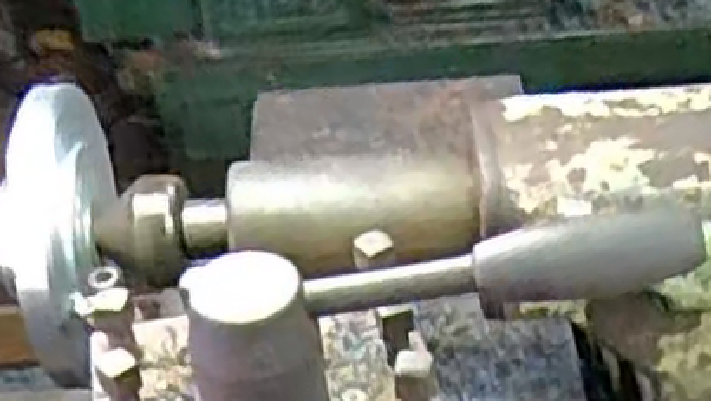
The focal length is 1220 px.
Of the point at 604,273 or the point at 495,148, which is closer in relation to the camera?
the point at 604,273

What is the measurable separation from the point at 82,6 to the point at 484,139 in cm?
158.2

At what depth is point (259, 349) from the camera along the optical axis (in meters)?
0.44

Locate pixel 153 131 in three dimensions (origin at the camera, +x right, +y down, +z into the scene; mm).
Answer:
(-355, -120, 2179)

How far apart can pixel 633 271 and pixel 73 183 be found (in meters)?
0.32

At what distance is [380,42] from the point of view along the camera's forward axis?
2.12 metres

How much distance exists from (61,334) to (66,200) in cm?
6.9

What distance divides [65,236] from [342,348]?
17.8 centimetres

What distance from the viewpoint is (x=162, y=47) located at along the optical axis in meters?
2.12

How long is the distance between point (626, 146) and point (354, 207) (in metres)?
0.14

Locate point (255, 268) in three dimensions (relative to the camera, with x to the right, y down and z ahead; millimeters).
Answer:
(-37, 25, 451)

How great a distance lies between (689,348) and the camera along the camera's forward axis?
68.9 centimetres

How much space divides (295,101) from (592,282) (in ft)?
1.98

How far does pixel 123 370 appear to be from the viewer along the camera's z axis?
0.48m

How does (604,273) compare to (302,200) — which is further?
(302,200)

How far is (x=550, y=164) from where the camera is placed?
612 mm

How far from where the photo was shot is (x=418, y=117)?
3.227ft

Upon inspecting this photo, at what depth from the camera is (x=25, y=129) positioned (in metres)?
0.61

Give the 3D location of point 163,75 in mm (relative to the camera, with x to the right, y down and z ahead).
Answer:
(-329, -213, 2141)

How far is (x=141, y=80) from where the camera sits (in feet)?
7.06
